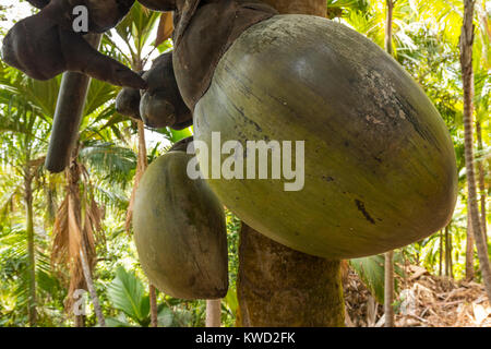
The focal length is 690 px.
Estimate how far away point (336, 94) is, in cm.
119.2
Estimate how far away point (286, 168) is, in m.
1.202
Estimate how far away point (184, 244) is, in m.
1.486
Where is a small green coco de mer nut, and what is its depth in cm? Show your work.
Pixel: (180, 231)
Endpoints: (159, 157), (199, 298)
Apparent span = sqrt((199 - 159)^2 + (298 - 157)^2) = 147 px
Actual span ≈ 32.0 cm
Distance from the camera = focal length * actual span / apparent span = 690 * 32.0 / 147 = 150.2 cm
